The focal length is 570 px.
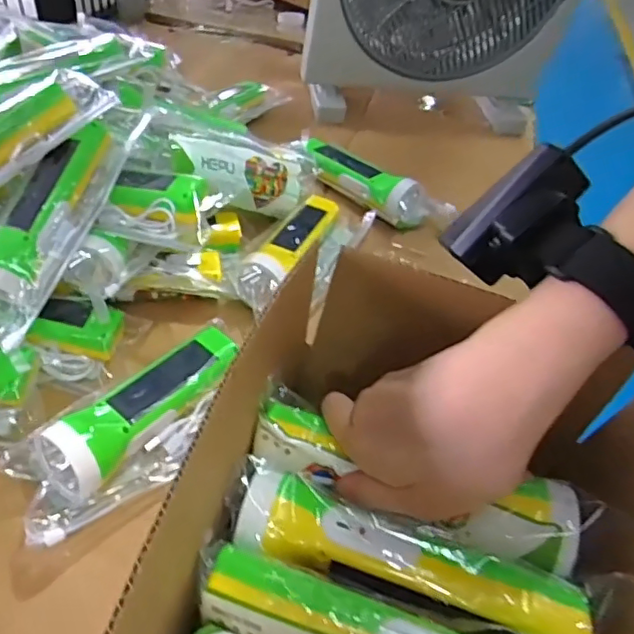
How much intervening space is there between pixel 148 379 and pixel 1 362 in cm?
11.2

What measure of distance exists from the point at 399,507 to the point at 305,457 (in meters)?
0.06

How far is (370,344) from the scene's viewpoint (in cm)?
37.0

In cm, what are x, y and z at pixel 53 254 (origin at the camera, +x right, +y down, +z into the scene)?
(-20.6, -4.9, 42.4)

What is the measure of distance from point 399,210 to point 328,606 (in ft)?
1.53

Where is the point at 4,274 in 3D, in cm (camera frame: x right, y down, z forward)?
(-23.9, -3.2, 41.4)

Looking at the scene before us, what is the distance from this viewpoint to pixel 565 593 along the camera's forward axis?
300 millimetres

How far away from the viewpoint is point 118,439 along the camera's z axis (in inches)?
15.38

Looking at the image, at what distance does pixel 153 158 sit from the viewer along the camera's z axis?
53.3cm

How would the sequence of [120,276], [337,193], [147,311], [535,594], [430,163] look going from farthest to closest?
[430,163], [337,193], [147,311], [120,276], [535,594]

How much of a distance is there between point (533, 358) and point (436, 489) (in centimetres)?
7.8

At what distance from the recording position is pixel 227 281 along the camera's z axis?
1.723ft

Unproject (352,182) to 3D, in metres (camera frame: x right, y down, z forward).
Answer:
(0.040, -0.160, 0.671)

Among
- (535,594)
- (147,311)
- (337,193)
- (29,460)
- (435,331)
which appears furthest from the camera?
(337,193)

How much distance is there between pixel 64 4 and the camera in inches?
34.70

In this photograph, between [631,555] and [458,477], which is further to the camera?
[631,555]

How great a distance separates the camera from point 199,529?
0.29 m

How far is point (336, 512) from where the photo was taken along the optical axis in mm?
311

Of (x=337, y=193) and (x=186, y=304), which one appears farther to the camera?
(x=337, y=193)

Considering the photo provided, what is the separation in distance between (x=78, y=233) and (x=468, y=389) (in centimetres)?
32.2

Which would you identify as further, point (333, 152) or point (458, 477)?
point (333, 152)

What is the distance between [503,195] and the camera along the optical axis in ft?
0.91

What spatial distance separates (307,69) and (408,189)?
0.30m
